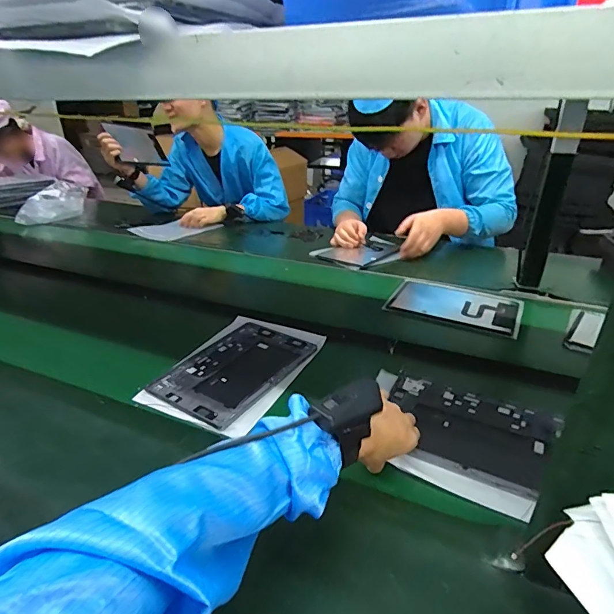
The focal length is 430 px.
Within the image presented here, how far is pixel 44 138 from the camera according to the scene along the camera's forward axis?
2113mm

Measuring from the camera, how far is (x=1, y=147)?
212.4cm

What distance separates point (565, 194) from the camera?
2.877ft

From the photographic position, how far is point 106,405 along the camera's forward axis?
0.627 metres

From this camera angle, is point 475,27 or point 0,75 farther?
point 0,75

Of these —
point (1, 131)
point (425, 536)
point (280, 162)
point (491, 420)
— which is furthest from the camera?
point (280, 162)

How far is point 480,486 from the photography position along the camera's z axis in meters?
0.506

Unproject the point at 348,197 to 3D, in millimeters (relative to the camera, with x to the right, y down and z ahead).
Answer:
(154, -407, 1591)

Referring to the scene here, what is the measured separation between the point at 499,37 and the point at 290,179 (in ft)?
7.921

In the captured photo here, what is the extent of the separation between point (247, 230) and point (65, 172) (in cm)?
132.1

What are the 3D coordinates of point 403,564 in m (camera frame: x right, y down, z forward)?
(0.094, 0.251, 0.416)

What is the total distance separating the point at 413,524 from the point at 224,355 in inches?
17.22

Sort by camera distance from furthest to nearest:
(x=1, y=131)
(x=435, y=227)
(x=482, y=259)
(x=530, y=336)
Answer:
(x=1, y=131)
(x=482, y=259)
(x=435, y=227)
(x=530, y=336)

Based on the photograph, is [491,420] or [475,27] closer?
[475,27]

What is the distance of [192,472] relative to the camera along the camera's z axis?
299 millimetres

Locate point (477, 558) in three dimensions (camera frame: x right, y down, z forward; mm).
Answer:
(168, 247, 419)

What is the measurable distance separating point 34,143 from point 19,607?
248.7cm

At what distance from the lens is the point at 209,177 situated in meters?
1.814

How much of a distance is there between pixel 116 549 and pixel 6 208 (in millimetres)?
2125

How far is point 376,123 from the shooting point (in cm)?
124.0

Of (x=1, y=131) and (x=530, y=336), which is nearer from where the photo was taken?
(x=530, y=336)

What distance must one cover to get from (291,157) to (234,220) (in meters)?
1.200

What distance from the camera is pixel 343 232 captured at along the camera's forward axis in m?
1.311
